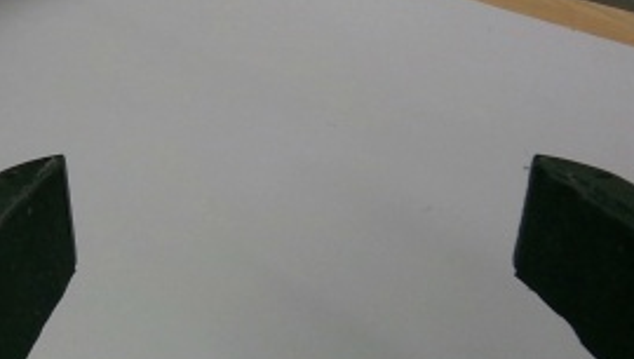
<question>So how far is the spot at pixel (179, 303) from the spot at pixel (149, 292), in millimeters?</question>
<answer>Roughly 16 mm.</answer>
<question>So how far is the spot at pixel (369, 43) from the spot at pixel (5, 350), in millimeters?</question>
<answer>Roughly 338 mm.</answer>
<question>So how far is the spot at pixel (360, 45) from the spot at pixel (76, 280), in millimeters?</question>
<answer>Roughly 248 mm.</answer>
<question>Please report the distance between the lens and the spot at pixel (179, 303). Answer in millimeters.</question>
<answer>I'd say 225 mm.</answer>
